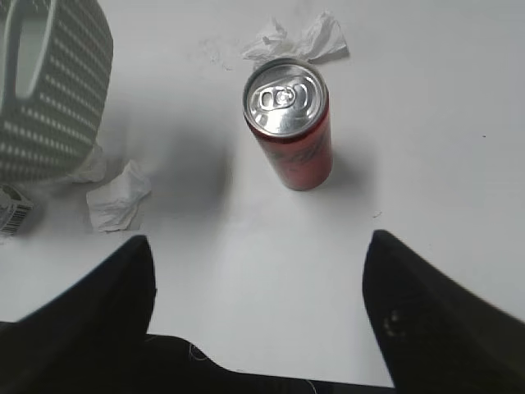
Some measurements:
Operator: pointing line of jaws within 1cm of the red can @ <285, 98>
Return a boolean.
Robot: False
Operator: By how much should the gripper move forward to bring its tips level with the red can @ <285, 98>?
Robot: Around 5.9in forward.
